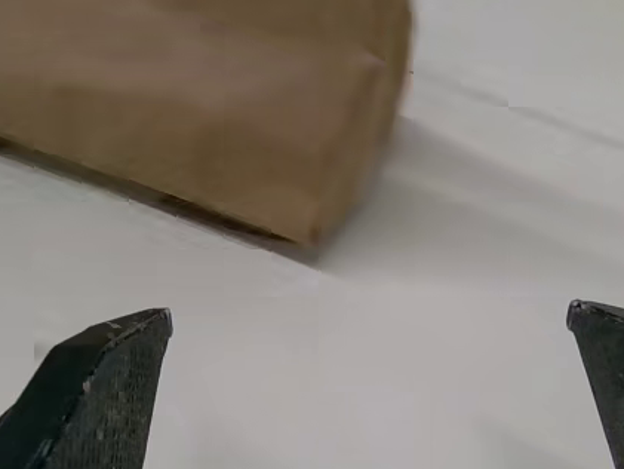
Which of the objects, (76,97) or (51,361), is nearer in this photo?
(51,361)

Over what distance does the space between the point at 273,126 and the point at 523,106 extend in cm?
14.6

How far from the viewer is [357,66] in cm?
18.3

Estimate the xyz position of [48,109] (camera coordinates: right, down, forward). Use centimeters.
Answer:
(-9.7, -4.6, 21.8)

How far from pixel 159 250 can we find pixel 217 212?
2.4 centimetres

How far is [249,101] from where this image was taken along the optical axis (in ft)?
0.625

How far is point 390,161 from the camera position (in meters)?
0.243

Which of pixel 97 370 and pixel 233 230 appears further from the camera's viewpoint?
pixel 233 230

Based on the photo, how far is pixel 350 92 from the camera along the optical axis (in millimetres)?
185

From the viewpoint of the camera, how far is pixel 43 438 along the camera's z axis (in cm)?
6.1

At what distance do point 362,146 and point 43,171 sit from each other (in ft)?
0.414

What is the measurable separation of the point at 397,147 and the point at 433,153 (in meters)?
0.015

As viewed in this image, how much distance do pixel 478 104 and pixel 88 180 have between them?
0.579 feet

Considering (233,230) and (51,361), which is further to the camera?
(233,230)

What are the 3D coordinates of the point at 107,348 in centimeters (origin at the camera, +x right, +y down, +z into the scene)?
(-2.7, 1.5, 7.6)

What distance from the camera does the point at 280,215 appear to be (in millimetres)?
201

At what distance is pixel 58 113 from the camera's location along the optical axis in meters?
0.217

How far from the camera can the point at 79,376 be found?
7.0 cm

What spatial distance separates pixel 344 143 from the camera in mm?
190

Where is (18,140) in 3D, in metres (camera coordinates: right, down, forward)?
(-0.115, -0.037, 0.230)

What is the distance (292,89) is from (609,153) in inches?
6.05
